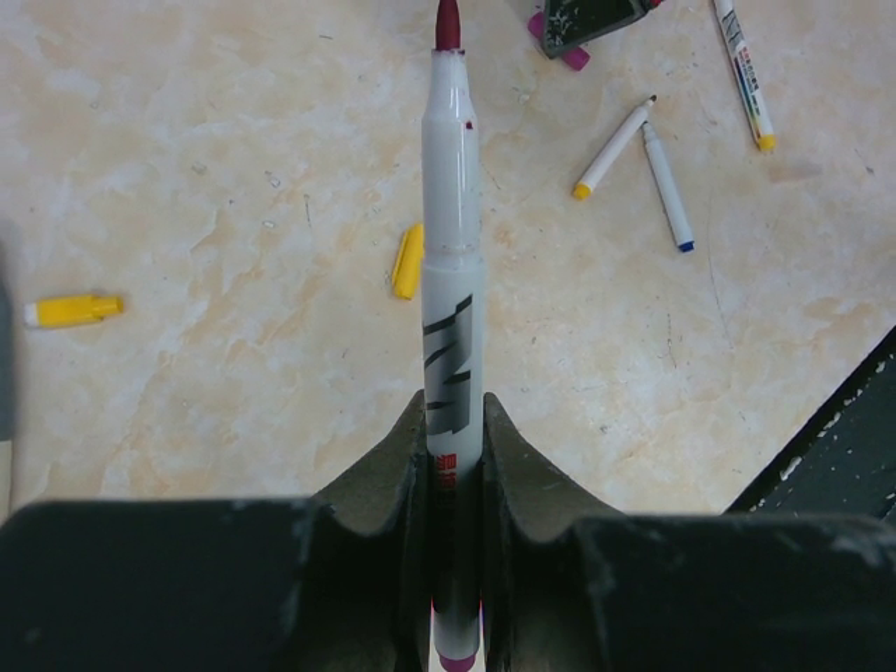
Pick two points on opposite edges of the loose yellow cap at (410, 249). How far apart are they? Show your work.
Physical size ≈ 4.2 cm
Edges: (399, 297), (417, 222)
Size in the image = √((417 − 399)² + (297 − 222)²) = 77 px
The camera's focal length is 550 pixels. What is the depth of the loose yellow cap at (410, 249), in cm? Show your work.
Depth = focal length × physical size / size in the image = 550 × 4.2 / 77 = 30.0 cm
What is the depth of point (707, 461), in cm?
32.1
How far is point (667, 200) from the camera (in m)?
0.331
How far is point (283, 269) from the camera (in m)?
0.292
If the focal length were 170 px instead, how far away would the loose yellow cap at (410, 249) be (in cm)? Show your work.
Depth = focal length × physical size / size in the image = 170 × 4.2 / 77 = 9.3 cm
